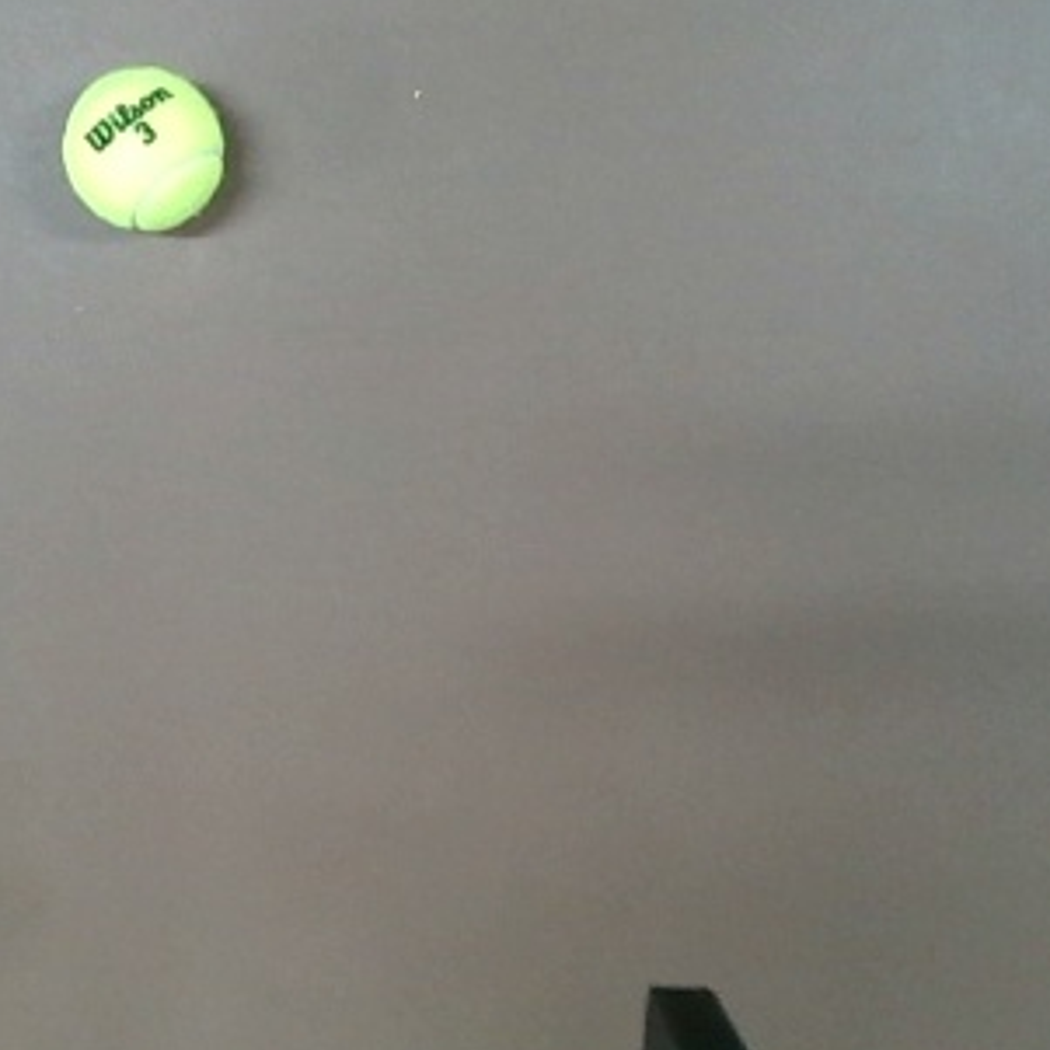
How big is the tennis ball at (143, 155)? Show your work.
Real size ≈ 6.6 cm
Edge pixels: (143, 68), (143, 228)
Size in the image = 228 - 68 = 160 px
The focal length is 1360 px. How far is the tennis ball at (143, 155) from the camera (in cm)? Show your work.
Depth = focal length * real size / size in the image = 1360 * 6.6 / 160 = 56.1 cm
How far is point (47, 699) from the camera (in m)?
0.67
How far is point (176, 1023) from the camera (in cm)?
70.8
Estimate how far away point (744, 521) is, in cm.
64.6
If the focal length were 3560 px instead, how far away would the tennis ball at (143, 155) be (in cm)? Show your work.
Depth = focal length * real size / size in the image = 3560 * 6.6 / 160 = 146.8 cm
